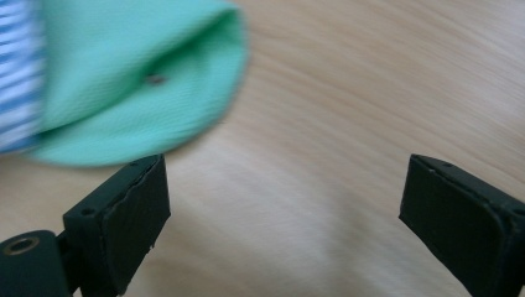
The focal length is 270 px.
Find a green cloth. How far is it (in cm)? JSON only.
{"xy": [120, 115], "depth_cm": 12.7}
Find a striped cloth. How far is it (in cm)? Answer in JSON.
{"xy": [19, 60], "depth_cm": 12.3}
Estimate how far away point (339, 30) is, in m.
0.161
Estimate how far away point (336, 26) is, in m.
0.162
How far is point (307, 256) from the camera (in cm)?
11.1
